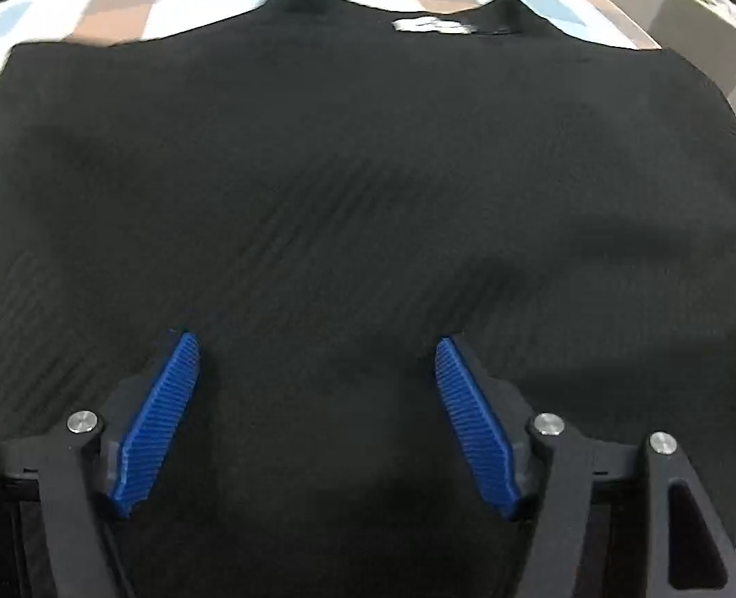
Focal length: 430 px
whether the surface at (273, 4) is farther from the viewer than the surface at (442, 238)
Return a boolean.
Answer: true
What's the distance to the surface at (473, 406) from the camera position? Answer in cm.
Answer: around 9.4 cm
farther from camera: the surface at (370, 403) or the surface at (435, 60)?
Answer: the surface at (435, 60)
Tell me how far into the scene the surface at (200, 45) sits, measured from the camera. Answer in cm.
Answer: around 18.1 cm
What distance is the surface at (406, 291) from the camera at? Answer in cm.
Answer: around 14.2 cm
